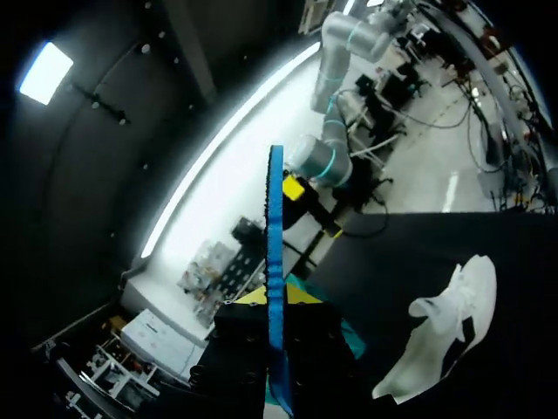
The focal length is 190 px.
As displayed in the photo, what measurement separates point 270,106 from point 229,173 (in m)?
1.571

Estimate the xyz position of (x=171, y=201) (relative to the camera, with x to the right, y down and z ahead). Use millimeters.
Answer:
(-1739, -210, 2602)

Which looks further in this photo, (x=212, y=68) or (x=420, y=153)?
(x=212, y=68)

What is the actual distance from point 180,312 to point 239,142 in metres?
3.402

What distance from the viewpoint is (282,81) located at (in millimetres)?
3189

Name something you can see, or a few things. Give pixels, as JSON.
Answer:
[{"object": "insole", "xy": [276, 253]}]

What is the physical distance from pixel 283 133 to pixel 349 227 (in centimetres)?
282.1

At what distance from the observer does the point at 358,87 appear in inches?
123.79

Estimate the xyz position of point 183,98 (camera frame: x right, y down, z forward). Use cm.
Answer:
(-157.8, -191.0, 229.0)

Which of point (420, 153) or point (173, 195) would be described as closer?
point (420, 153)

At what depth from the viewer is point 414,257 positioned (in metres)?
0.381

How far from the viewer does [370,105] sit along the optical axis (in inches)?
91.36

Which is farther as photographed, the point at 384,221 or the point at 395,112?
the point at 395,112

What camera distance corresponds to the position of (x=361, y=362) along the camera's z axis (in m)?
0.295

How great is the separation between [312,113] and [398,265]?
3.567 meters

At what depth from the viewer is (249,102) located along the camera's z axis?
2.810 metres

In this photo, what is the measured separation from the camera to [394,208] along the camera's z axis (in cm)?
176.8

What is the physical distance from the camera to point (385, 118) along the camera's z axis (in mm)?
2506
